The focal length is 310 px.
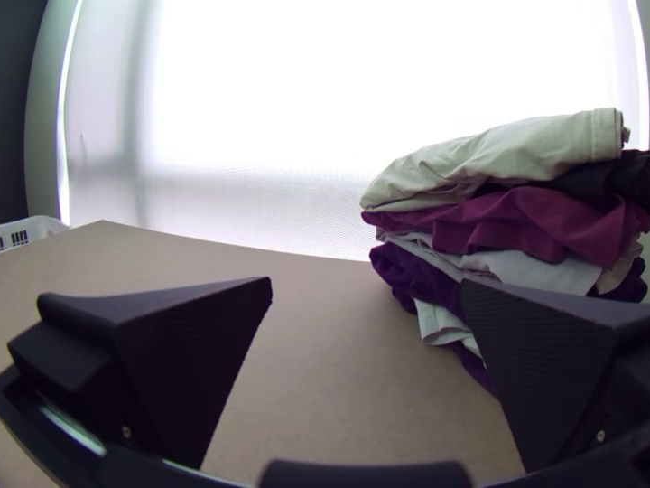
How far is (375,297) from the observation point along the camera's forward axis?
1.451ft

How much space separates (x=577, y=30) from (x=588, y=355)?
0.79 meters

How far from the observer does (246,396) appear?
25.3 cm

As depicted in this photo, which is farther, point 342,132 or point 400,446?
point 342,132

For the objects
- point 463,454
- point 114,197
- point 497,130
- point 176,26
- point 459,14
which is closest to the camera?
point 463,454

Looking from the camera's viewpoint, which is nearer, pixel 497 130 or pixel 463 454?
pixel 463 454

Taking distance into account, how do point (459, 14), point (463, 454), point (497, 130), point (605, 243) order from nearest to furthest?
1. point (605, 243)
2. point (463, 454)
3. point (497, 130)
4. point (459, 14)

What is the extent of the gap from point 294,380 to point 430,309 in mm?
168

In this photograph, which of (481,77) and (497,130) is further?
(481,77)

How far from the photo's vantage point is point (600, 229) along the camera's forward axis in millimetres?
150

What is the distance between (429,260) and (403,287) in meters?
0.06

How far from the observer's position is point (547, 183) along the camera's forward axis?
0.651 feet

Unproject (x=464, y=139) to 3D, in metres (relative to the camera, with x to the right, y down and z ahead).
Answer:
(0.148, -0.110, 0.294)

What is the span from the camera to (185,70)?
653 millimetres

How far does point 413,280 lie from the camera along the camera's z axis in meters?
0.35

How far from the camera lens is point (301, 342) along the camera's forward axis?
339 mm

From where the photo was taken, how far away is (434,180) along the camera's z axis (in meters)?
0.30

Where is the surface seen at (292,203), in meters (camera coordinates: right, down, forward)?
(-0.071, -0.087, 0.675)

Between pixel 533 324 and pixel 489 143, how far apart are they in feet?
0.79

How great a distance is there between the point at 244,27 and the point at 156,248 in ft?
1.77

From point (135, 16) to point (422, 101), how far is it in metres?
0.92

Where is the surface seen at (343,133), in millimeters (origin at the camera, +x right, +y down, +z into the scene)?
(35, -225, 605)

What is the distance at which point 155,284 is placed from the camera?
441mm
